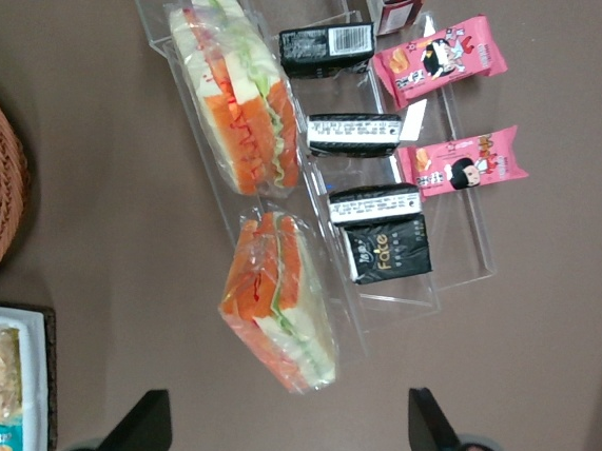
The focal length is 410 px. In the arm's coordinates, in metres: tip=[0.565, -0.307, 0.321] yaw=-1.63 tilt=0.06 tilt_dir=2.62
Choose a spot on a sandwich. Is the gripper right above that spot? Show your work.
Sandwich: pixel (276, 298)
Going straight down, the gripper lands at: (306, 318)
Gap right in the picture ≈ -0.017 m
Gap up in the picture ≈ 0.013 m
Picture right, in the arm's axes = (cos(yaw), sin(yaw)) = (cos(-1.63), sin(-1.63)) = (-0.059, -0.998)
Picture up, in the arm's axes = (-sin(yaw), cos(yaw)) = (0.998, -0.059)
Move = gap right · picture right + gap up · picture up = -0.017 · (-0.059, -0.998) + 0.013 · (0.998, -0.059) = (0.014, 0.016) m
Target = tip + move = (0.565, -0.307) + (0.014, 0.016) = (0.579, -0.291) m
Length of the move = √(0.014² + 0.016²) = 0.021 m
Lined up (within 0.02 m)? 0.021 ≥ 0.02, so no
